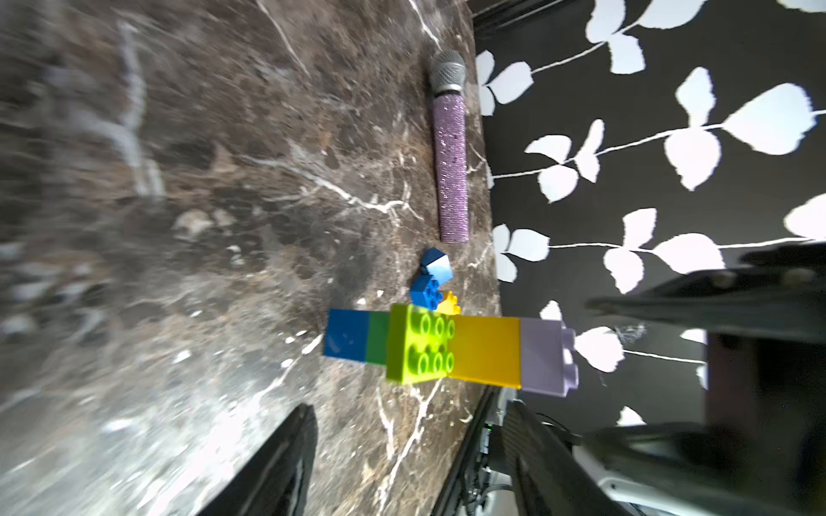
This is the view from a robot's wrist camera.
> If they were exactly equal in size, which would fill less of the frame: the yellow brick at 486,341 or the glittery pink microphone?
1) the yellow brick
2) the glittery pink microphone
2)
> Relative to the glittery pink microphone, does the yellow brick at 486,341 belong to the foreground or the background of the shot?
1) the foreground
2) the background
1)
